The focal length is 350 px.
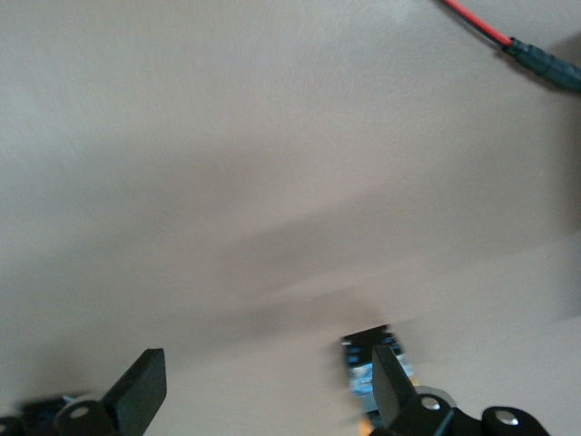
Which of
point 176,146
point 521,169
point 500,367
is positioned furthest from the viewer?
point 500,367

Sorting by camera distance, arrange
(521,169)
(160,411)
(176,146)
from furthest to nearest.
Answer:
(160,411) → (521,169) → (176,146)

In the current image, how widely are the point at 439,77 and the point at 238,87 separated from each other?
102 mm

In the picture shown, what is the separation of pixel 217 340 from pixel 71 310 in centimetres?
8.6

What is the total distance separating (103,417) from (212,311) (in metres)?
0.11

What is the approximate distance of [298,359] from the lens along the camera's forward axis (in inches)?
9.24

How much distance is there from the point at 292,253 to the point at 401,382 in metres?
0.10

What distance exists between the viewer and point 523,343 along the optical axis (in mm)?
254

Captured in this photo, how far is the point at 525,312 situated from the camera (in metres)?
0.24

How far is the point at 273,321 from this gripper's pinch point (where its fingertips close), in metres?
0.06

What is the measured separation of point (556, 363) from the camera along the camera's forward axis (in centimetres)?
26.5

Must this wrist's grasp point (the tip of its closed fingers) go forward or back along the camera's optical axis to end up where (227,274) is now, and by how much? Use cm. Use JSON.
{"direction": "forward", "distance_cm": 4.1}

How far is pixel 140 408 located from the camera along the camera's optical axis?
0.409ft

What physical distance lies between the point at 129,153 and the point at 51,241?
6.6 centimetres

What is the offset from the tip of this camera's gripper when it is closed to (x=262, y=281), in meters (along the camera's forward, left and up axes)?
(0.045, 0.008, 0.027)

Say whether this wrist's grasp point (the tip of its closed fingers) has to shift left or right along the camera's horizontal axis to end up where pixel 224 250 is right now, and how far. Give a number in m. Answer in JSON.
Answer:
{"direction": "left", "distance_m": 0.028}

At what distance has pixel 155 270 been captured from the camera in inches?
7.82

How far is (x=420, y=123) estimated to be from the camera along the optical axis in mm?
185

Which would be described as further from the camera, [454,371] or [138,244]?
[454,371]

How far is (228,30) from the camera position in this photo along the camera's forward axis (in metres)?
0.16

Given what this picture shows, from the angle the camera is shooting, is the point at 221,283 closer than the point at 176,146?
No

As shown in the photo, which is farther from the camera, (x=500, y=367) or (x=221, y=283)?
(x=500, y=367)

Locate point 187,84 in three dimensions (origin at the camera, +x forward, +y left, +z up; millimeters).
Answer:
(166, 50, 65)

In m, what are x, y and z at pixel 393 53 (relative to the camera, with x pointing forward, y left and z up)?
(0.171, -0.049, 0.083)

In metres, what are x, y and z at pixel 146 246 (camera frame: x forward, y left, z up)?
(0.193, 0.081, -0.014)

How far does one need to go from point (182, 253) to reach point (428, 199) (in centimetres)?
14.3

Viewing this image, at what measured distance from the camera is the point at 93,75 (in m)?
0.16
